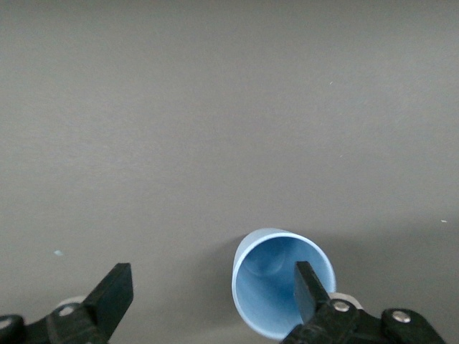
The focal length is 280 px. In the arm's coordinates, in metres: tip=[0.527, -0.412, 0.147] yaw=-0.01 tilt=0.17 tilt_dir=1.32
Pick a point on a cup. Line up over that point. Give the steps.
Cup: pixel (267, 256)
Spot straight below the gripper: (217, 240)
Offset right in the image: about 0.055 m
Offset up in the image: about -0.018 m
Image right, in the arm's axes = (cos(yaw), sin(yaw)) = (cos(-0.01), sin(-0.01)) = (1.000, -0.010)
Image up, in the arm's axes = (-sin(yaw), cos(yaw)) = (0.010, 1.000)
Move = offset right * image right + offset up * image up = 0.055 * (1.000, -0.010) + (-0.018) * (0.010, 1.000) = (0.055, -0.019) m
Target = tip + move = (0.527, -0.412) + (0.055, -0.019) = (0.582, -0.431) m
Length of the move = sqrt(0.055^2 + (-0.019)^2) = 0.058 m
Lined up already (within 0.02 m)? 0.058 >= 0.02, so no
